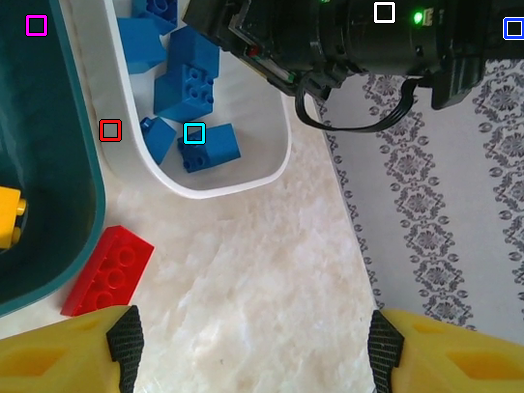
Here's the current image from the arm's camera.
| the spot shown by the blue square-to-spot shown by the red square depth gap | 4.0 in. |
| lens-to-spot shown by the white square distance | 6.9 in. |
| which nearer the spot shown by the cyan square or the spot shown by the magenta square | The spot shown by the magenta square. |
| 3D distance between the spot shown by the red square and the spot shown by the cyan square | 3.1 in. |
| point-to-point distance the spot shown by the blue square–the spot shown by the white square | 2.1 in. |
